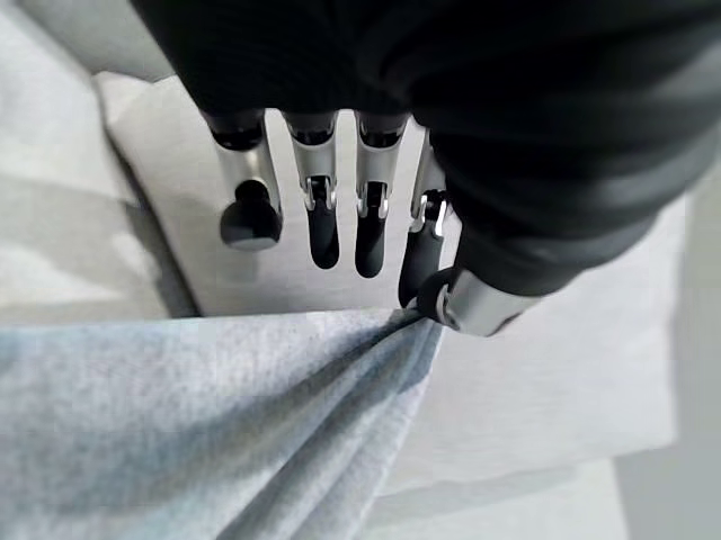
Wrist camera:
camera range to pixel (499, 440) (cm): 29.1
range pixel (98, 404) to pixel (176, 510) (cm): 3.9
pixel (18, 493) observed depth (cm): 8.7
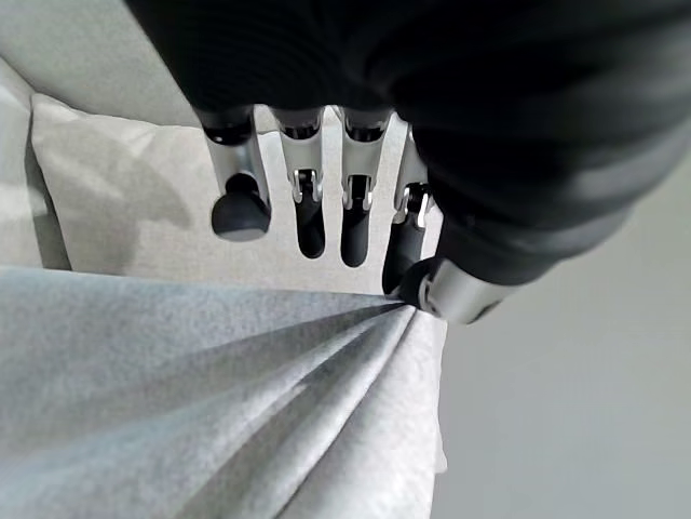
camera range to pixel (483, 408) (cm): 52.9
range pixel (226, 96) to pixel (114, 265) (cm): 28.9
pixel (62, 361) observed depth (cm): 11.2
